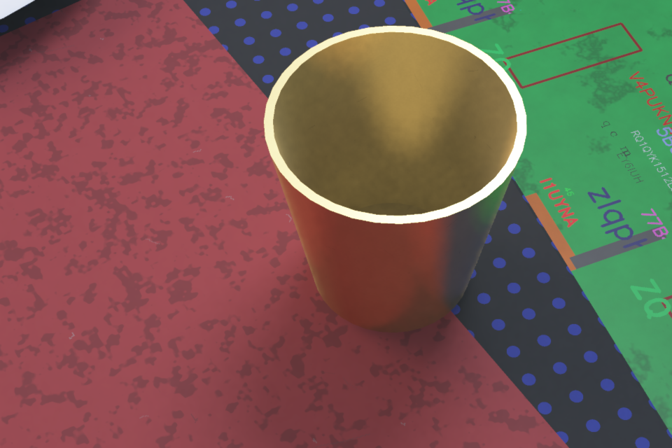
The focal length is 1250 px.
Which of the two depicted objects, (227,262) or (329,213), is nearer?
(329,213)

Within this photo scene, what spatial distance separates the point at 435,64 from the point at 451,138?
3.2 cm

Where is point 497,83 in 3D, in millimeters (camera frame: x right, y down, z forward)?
(55, -48, 430)

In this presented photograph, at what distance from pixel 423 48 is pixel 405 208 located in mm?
77

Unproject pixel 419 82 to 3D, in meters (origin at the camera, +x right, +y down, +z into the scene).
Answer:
(0.030, -0.051, 0.455)

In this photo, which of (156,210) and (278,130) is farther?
(156,210)

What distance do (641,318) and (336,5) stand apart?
831mm

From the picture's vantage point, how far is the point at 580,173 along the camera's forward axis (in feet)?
4.696

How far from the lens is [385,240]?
1.317ft

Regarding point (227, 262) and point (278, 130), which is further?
point (227, 262)

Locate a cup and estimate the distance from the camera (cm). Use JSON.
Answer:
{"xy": [394, 157], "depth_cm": 48.2}

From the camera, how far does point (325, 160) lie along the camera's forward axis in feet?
1.539

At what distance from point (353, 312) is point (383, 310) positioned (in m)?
0.014

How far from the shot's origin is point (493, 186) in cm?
39.9

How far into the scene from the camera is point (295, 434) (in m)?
0.443

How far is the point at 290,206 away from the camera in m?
0.424

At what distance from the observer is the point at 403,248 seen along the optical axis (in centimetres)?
40.6

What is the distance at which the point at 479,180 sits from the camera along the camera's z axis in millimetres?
459
